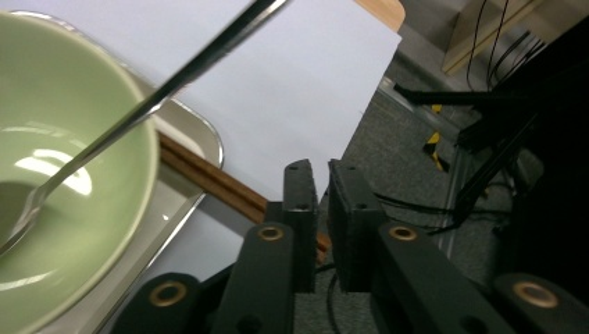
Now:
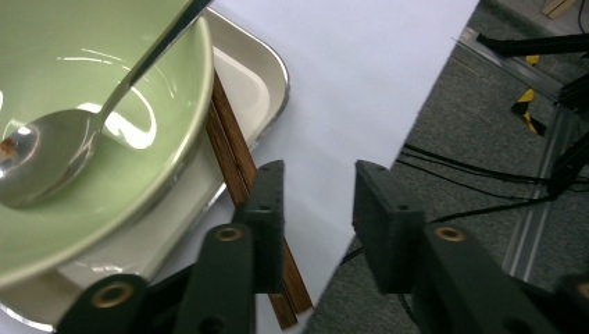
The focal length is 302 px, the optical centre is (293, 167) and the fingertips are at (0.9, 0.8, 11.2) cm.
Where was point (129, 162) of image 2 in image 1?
[68, 228]
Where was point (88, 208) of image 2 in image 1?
[24, 277]
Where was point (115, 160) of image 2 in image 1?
[52, 228]
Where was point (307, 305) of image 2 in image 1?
out of view
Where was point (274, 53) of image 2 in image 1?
[209, 124]
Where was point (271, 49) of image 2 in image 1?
[207, 121]
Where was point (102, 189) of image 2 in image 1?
[38, 256]
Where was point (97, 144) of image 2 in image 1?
[37, 216]
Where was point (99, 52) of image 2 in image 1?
[42, 123]
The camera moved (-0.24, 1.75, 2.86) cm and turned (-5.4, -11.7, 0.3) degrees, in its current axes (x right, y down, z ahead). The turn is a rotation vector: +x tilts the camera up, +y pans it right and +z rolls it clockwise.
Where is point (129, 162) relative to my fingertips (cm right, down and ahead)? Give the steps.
Same point in image 1: (68, 228)
Lens distortion: small
Without the rotation = (68, 228) rotated by (5.4, 11.7, -0.3) degrees = (155, 194)
Disparity in y = 194 - 162 = 32 px
Pixels from centre = 194 - 167 = 27 px
Depth = (focal length · move down - pixels from centre · move ahead) / disparity = (302 · 1.75 - 27 · 2.86) / 32 = (528.5 - 77.22) / 32 = 451.28 / 32 = 14.1 cm
Right of the camera = (x - centre x) · depth / focal length = (129 - 293) · 14.1 / 302 = -7.7 cm
Down from the camera = (y - centre y) · depth / focal length = (162 - 167) · 14.1 / 302 = -0.2 cm
Offset = (right, down, depth) - fingertips = (-7.7, -0.2, 14.1) - (0.9, 0.8, 11.2) = (-8.6, -1.0, 2.9) cm
If I closed now, would that point be between the fingertips? no
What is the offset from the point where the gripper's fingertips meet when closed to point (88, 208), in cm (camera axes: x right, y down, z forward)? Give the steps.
Same point in image 1: (24, 277)
Lens distortion: small
Without the rotation = (24, 277) rotated by (5.4, 11.7, -0.3) degrees = (124, 234)
Disparity in x = 124 - 88 = 36 px
Pixels from centre = 124 - 293 = -169 px
Depth = (focal length · move right - pixels from centre · move ahead) / disparity = (302 · (-0.24) - (-169) · 2.86) / 36 = (-72.48 - (-483.34)) / 36 = 410.86 / 36 = 11.4 cm
Right of the camera = (x - centre x) · depth / focal length = (88 - 293) · 11.4 / 302 = -7.7 cm
Down from the camera = (y - centre y) · depth / focal length = (208 - 167) · 11.4 / 302 = 1.5 cm
Offset = (right, down, depth) - fingertips = (-7.7, 1.5, 11.4) - (0.9, 0.8, 11.2) = (-8.6, 0.7, 0.2) cm
If I closed now, would that point be between the fingertips? no
